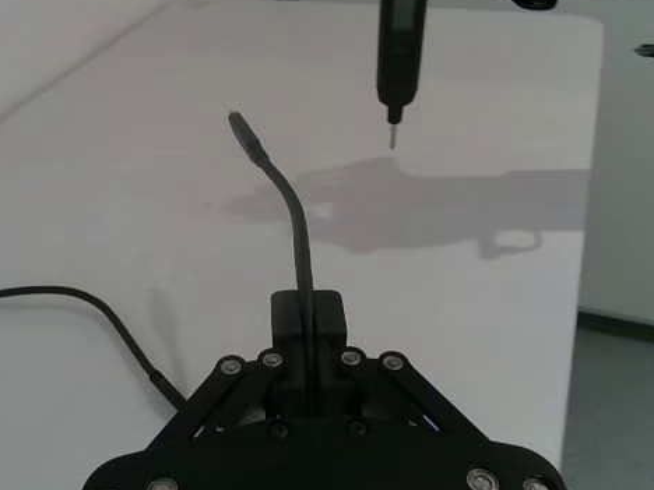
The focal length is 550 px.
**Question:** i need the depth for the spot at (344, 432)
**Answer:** About 11.1 cm

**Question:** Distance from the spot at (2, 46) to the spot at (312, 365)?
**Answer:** About 53.8 cm

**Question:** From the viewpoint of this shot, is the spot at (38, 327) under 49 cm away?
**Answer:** Yes

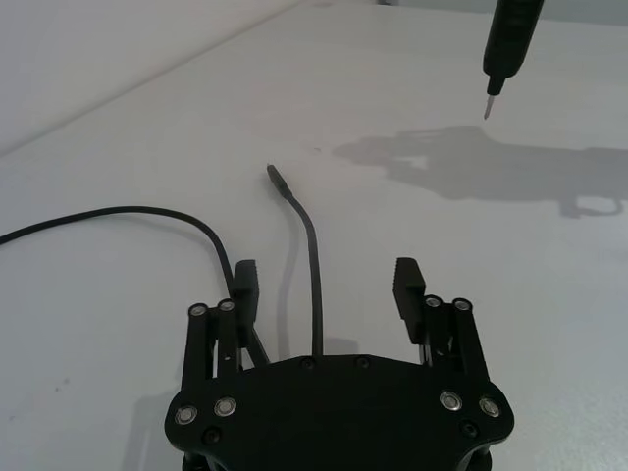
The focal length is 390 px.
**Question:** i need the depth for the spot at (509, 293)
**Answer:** About 21.9 cm

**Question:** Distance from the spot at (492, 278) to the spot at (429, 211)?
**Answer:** About 6.7 cm

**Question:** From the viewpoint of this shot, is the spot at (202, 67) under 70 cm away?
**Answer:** Yes

